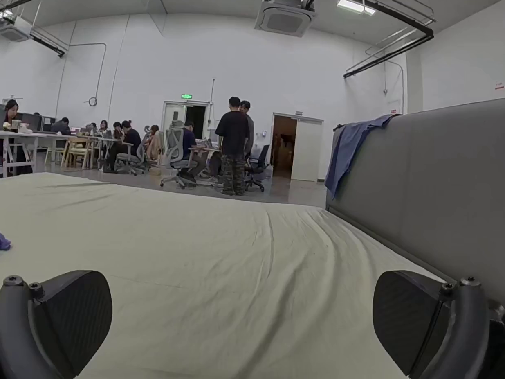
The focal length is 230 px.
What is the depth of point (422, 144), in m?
0.619
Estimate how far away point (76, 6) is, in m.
5.650
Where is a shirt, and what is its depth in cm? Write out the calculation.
Location: (234, 127)
Edge pixels: (231, 111), (233, 156)
Span in pixels = √((233 - 231)² + (156 - 111)²) = 45 px
Real span ≈ 75.4 cm
Distance = focal length · real span / span in pixels = 230 · 75.4 / 45 = 385.4 cm
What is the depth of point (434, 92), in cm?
553.5
